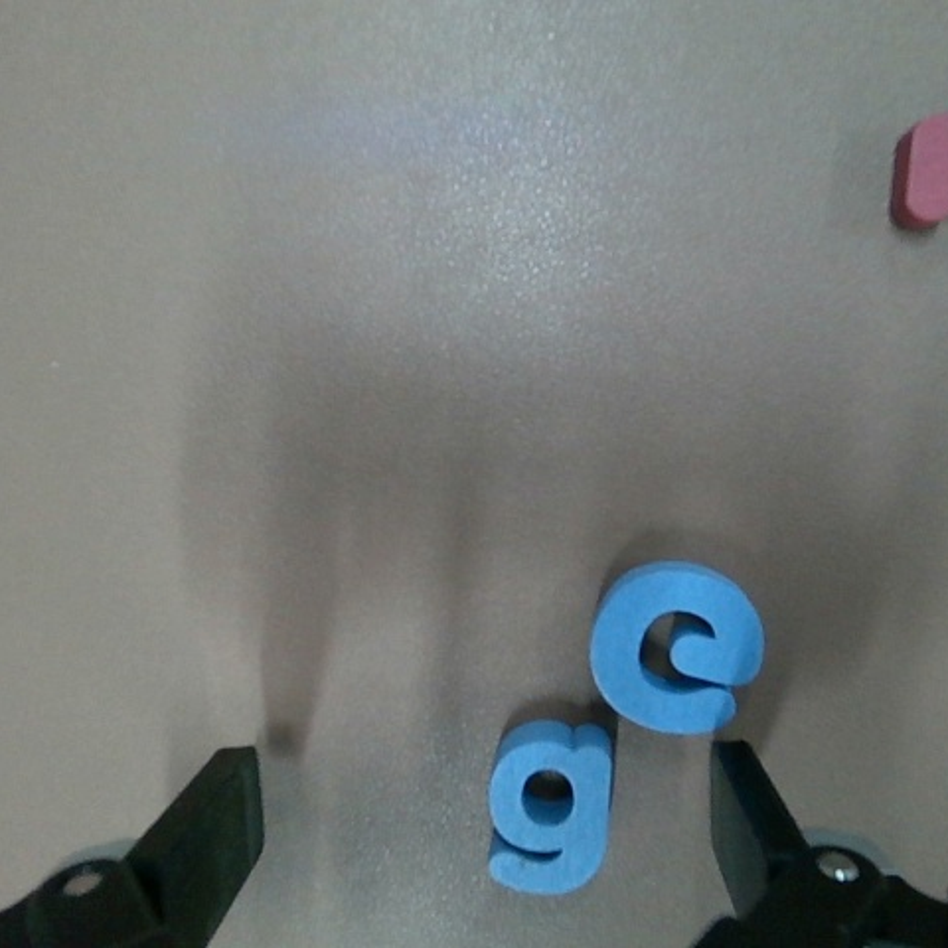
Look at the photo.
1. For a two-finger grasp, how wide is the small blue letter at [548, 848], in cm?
about 2.3cm
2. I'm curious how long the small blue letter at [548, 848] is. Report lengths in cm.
about 3.4cm
